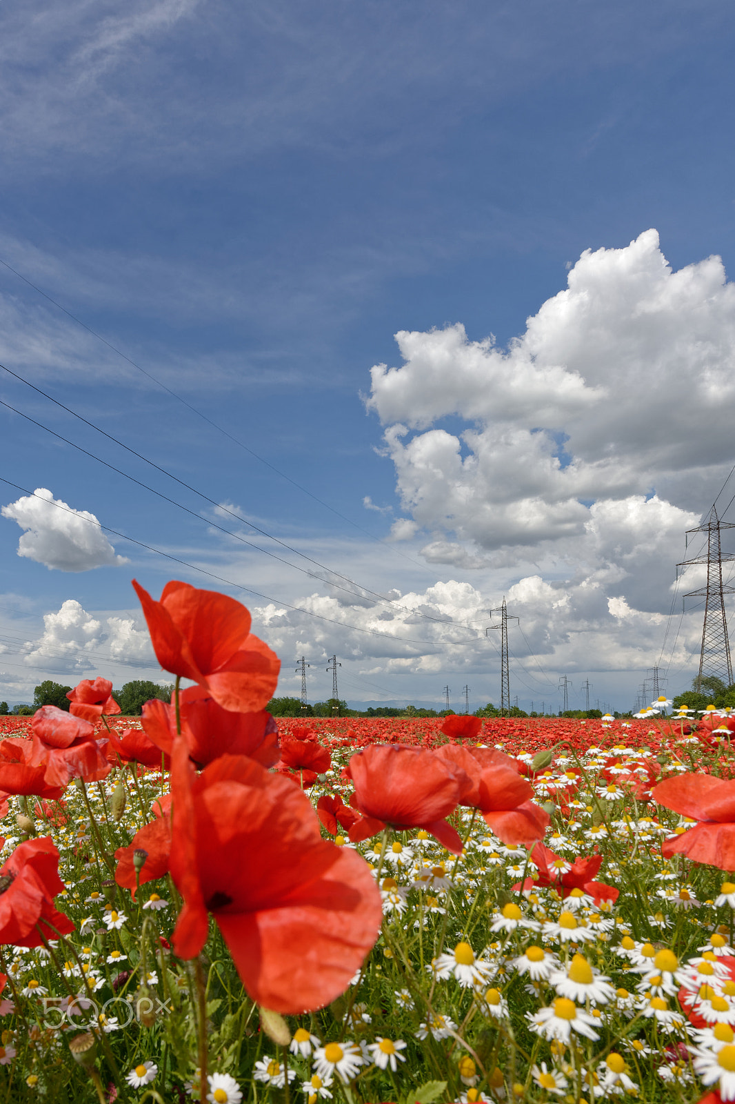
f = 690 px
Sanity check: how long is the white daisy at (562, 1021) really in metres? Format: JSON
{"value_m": 0.027}
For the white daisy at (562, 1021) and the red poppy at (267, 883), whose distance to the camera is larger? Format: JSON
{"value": "white daisy"}
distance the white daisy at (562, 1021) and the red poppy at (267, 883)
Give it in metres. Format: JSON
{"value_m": 0.173}
